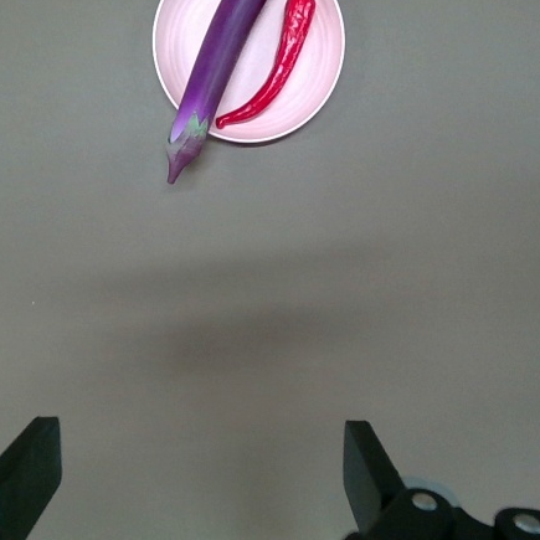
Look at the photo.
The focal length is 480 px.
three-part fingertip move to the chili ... right: 0.055 m, up: 0.224 m, forward: 0.355 m
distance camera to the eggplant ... 0.474 m
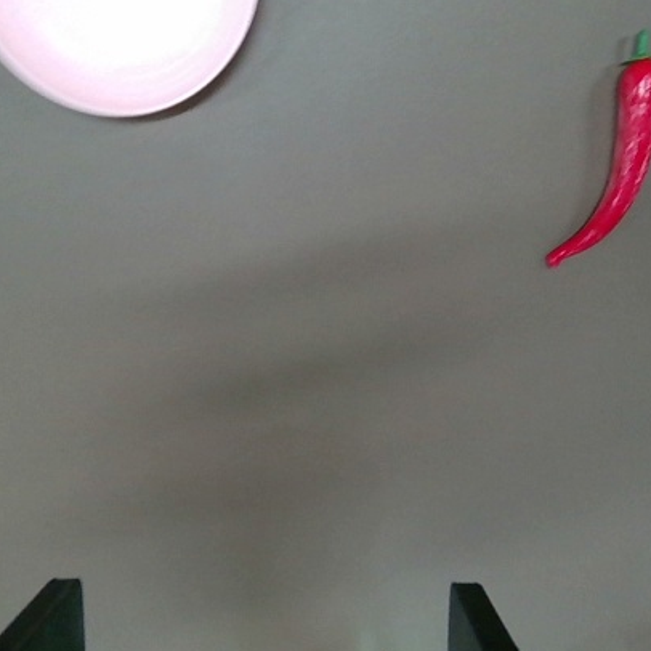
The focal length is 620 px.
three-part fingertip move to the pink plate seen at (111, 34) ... left: 0.127 m, up: 0.264 m, forward: 0.288 m
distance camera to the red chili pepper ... 0.458 m
